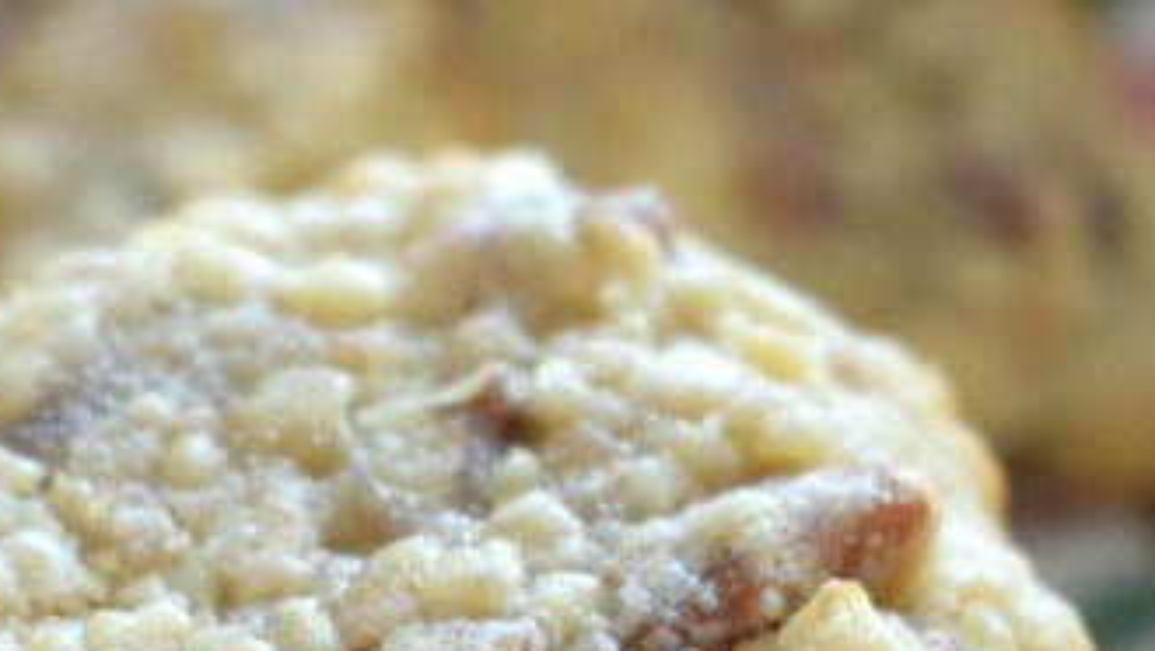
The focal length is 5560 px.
(1) Tell me the distance from the viewpoint to the pecan piece at x=775, y=558. (in mm) Reply in plain English.
Solution: Looking through the camera, the pecan piece at x=775, y=558 is about 278 mm away.
(2) Report the longest visible dimension of the pecan piece at x=775, y=558. (in mm) Reply in plain English.
Solution: At full length, the pecan piece at x=775, y=558 measures close to 17 mm.
